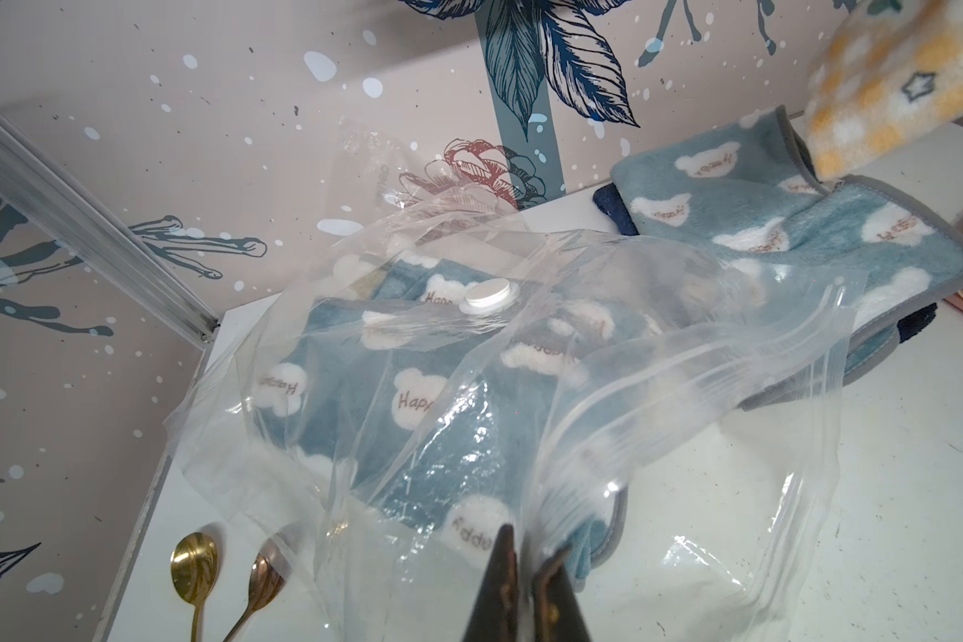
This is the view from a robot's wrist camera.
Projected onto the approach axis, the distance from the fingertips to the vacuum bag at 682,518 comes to 140 mm.
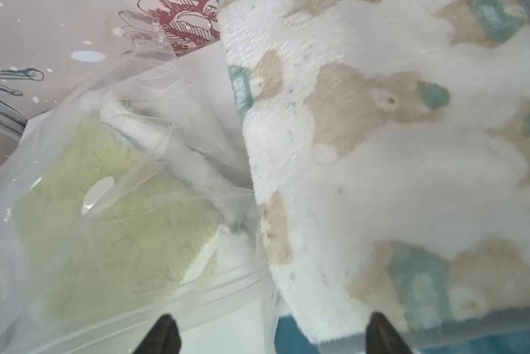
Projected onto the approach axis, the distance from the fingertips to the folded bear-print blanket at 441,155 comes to 106 mm.
